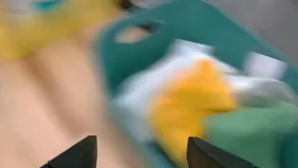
Query: Estimate the left/right move needed to align the gripper with the basin at (212, 21).
Result: right: 11.1 centimetres
Query: Along the gripper's pointing direction, how far is the fingertip plane from the basin at (212, 21)?
Result: 22.9 centimetres
Query: In the image, to point at the basin at (212, 21), up or down for the end effector?
Result: up
